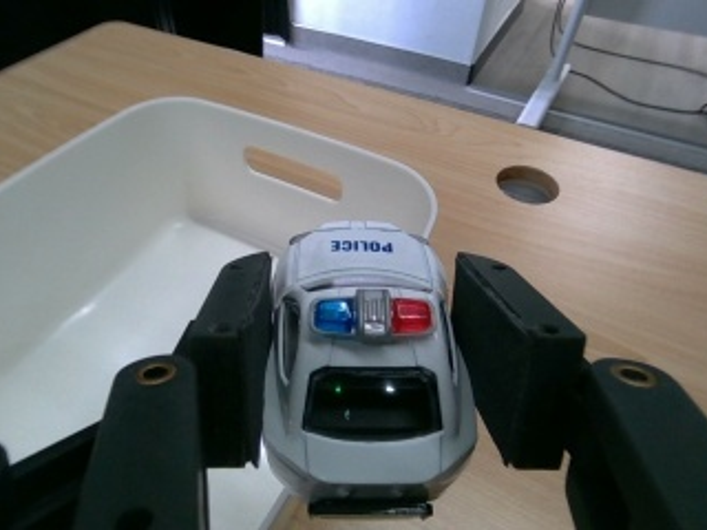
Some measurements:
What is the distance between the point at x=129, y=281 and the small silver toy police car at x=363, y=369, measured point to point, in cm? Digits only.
27.4
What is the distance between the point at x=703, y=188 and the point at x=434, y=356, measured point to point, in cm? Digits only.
43.1
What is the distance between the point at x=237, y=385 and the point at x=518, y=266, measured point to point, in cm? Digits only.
29.8
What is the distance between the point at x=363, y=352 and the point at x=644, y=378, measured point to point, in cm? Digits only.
4.0
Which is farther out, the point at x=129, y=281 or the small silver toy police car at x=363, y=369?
point at x=129, y=281
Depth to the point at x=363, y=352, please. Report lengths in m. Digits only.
0.078
